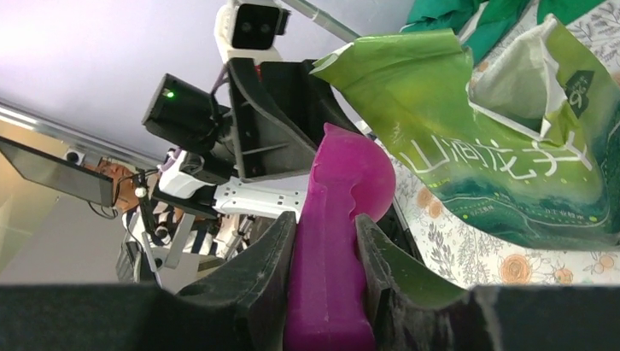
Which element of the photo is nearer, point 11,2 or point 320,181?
point 320,181

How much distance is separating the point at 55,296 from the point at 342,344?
2.48 inches

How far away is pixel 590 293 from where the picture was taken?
1.26 inches

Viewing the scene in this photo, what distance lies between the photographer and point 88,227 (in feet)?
8.04

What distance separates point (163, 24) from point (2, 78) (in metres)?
0.35

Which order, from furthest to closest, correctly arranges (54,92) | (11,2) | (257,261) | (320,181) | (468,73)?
1. (54,92)
2. (11,2)
3. (468,73)
4. (320,181)
5. (257,261)

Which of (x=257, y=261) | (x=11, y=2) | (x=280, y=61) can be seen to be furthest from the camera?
(x=11, y=2)

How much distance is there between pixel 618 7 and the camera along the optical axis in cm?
42.4

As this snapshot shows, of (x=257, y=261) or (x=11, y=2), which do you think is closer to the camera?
(x=257, y=261)

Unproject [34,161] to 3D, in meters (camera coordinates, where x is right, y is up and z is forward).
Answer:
(-0.545, 0.027, 0.753)

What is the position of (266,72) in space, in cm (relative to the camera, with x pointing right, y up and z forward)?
(-3.7, 8.9, 31.8)

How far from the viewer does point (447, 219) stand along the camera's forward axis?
55.3cm

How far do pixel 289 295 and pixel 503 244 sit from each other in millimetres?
435

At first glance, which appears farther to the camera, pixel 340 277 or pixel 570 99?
pixel 570 99

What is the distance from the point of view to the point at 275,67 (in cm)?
32.3

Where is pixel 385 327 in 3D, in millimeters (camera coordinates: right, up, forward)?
(14, -27, 65)

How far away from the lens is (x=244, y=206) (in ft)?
2.09

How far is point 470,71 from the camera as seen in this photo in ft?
0.84

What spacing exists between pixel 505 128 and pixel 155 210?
0.70 m

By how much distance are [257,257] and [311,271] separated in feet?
0.06

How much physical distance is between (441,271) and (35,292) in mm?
551

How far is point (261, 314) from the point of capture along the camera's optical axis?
0.07 meters

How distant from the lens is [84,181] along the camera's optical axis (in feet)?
2.58
